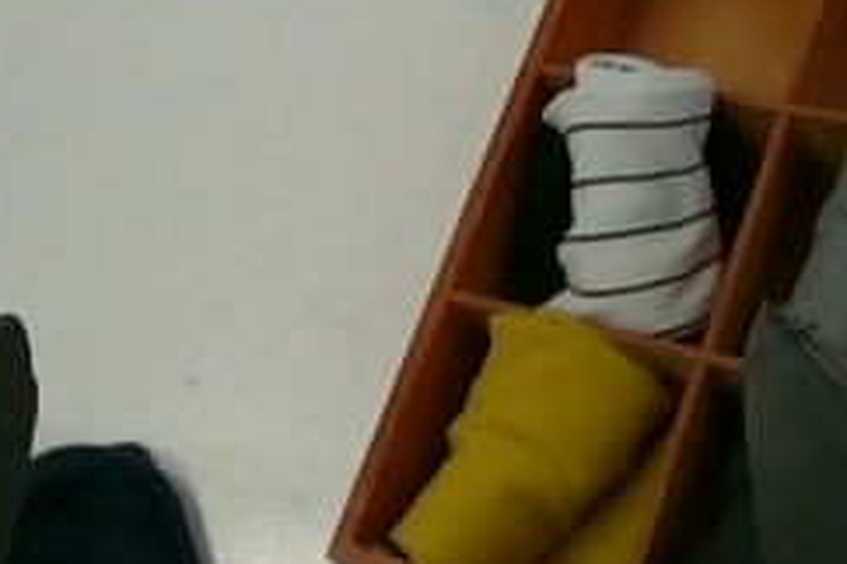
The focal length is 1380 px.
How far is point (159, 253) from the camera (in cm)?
53.4
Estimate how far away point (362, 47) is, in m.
0.549
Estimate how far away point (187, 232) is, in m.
0.534
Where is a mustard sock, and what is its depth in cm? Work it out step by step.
Location: (561, 408)
Edge pixels: (452, 421), (604, 492)
Apparent size = sqrt((604 - 452)**2 + (492 - 421)**2) = 168 px
Actual size ~ 4.9 cm
Depth = focal length * actual size / apparent size = 1380 * 4.9 / 168 = 40.3 cm
